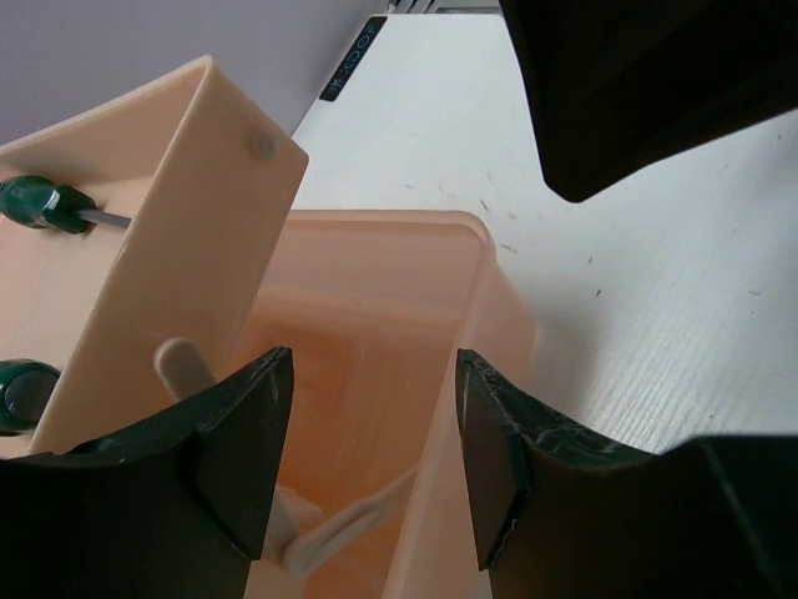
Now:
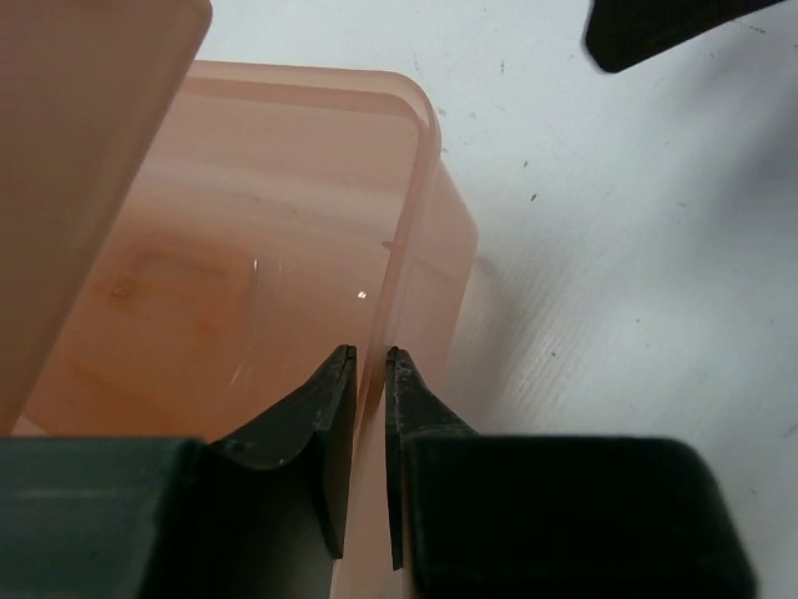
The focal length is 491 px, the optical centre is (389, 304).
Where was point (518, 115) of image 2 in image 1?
[581, 214]
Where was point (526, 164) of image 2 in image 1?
[591, 260]
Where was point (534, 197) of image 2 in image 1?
[599, 292]
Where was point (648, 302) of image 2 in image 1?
[722, 397]
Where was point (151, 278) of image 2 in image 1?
hidden
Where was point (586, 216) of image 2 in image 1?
[651, 308]
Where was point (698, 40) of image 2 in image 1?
[764, 123]
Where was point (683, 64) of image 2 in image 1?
[748, 149]
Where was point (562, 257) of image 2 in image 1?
[629, 350]
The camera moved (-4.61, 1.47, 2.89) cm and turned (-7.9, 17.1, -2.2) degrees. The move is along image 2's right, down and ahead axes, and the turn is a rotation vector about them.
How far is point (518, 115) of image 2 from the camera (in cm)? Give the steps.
In image 1: (581, 214)
Lens distortion: small
With the camera's turn undone = (581, 214) rotated by (7.9, -17.1, 2.2) degrees = (433, 155)
Parallax in x = 433 - 518 = -85 px
Pixels from centre = 433 - 389 = 44 px
Depth = (focal length · move right - pixels from centre · move ahead) / parallax = (491 · (-4.61) - 44 · 2.89) / (-85) = (-2263.51 - 127.16) / (-85) = -2390.67 / (-85) = 28.1 cm
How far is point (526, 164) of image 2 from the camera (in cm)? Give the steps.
In image 1: (591, 260)
Lens distortion: small
With the camera's turn undone = (591, 260) rotated by (7.9, -17.1, 2.2) degrees = (439, 201)
Parallax in x = 439 - 526 = -87 px
Pixels from centre = 439 - 389 = 50 px
Depth = (focal length · move right - pixels from centre · move ahead) / parallax = (491 · (-4.61) - 50 · 2.89) / (-87) = (-2263.51 - 144.5) / (-87) = -2408.01 / (-87) = 27.7 cm
